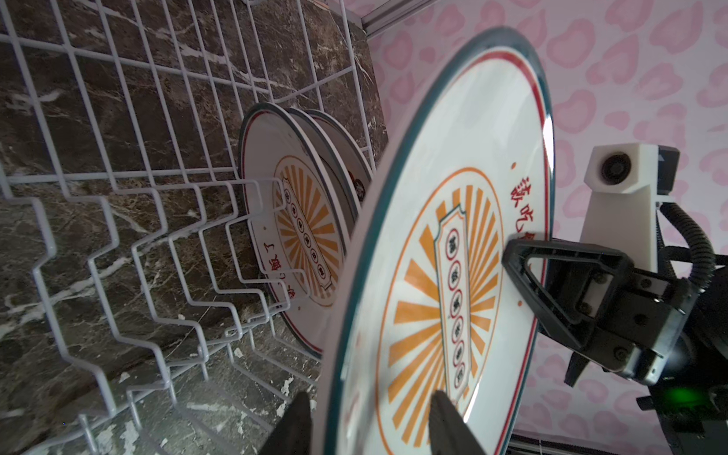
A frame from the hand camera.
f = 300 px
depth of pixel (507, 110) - 13.2 cm.
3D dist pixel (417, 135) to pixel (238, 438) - 34.0 cm.
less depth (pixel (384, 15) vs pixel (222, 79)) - Pixel (222, 79).
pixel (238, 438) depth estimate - 29.0 cm.
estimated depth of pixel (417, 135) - 6.3 cm.
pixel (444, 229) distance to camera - 11.9 cm.
